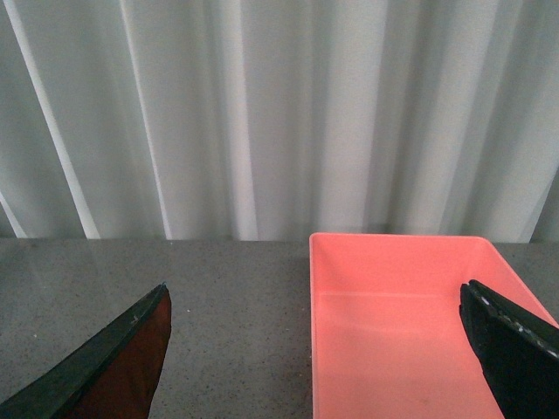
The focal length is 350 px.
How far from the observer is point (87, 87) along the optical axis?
549mm

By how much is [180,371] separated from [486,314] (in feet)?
1.33

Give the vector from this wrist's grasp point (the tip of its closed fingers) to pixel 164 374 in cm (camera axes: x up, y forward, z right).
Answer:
(-16.9, 31.3, -14.6)

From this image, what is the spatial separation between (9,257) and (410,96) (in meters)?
0.74

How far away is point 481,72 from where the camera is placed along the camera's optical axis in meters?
0.49

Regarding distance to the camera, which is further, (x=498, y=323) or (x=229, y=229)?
(x=229, y=229)

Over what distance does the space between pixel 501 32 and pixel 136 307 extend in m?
0.59

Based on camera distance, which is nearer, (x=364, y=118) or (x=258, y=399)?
(x=258, y=399)

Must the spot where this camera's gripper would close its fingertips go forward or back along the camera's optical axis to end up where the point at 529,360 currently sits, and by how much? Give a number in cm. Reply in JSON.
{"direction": "back", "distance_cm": 2.5}

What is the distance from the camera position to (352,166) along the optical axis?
57.6 centimetres

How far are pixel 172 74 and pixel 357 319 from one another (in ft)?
1.49

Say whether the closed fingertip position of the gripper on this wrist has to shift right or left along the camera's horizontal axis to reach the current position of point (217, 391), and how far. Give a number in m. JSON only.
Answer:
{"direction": "left", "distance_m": 0.078}

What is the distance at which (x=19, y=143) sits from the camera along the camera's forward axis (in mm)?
594

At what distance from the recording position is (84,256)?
62.0 centimetres

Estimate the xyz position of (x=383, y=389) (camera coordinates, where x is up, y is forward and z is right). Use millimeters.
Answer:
(-198, 388, 116)

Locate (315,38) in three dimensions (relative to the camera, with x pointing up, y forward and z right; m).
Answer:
(0.256, 0.505, 0.053)

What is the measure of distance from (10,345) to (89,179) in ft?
0.94

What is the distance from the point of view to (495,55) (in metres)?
0.49

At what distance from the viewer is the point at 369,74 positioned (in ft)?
1.64

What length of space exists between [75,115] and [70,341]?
1.146 ft

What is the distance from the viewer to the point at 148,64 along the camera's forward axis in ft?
1.68

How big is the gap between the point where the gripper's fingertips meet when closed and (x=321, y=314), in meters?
0.41

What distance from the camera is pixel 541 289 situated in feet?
1.73

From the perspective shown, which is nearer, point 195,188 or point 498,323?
point 498,323

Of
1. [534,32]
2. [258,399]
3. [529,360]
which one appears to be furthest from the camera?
[534,32]

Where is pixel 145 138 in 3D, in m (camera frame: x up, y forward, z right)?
(0.125, 0.572, -0.222)

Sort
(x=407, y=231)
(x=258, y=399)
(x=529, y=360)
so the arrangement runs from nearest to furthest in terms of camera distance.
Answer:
(x=529, y=360)
(x=258, y=399)
(x=407, y=231)
